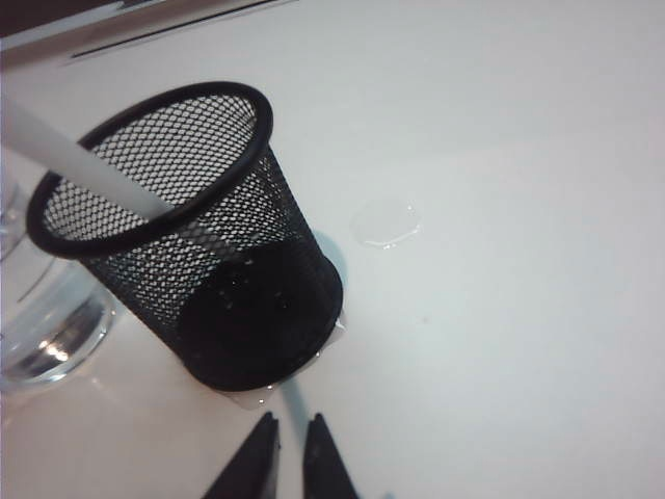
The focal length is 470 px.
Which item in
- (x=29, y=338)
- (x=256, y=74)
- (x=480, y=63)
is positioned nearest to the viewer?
(x=29, y=338)

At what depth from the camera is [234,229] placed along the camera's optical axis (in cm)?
15.7

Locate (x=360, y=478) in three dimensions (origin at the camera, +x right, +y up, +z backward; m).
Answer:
(0.007, -0.080, -0.165)

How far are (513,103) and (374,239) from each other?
131 millimetres

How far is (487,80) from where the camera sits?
316 millimetres

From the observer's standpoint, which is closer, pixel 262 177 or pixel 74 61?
pixel 262 177

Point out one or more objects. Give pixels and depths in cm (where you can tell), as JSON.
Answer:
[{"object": "desk", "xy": [520, 208], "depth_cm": 23.0}, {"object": "black mesh pen holder", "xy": [197, 259]}]

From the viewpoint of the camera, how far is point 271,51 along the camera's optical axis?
457 mm

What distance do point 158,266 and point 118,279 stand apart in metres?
0.01

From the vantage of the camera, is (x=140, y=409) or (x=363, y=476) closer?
(x=363, y=476)

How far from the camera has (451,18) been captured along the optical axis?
1.299ft

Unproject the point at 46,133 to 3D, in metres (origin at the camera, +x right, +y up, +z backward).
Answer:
(-0.059, 0.023, -0.095)

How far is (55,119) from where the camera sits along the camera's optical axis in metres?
0.49

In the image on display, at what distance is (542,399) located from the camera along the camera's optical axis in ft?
0.55

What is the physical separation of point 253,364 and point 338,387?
36 mm

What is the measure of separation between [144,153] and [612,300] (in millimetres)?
197

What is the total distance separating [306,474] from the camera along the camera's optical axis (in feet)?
0.56

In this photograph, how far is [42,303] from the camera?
8.60 inches
